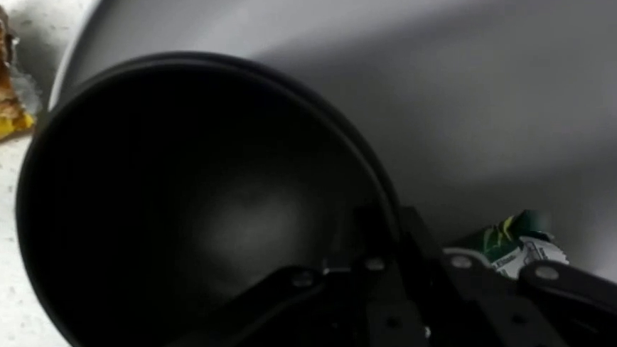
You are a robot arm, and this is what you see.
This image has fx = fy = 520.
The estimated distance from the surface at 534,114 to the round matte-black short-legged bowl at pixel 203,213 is 13.4 cm.
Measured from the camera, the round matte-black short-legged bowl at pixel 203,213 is 19.9 cm away.
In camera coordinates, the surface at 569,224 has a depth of 22.5 cm.
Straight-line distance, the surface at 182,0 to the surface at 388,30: 7.6 cm.
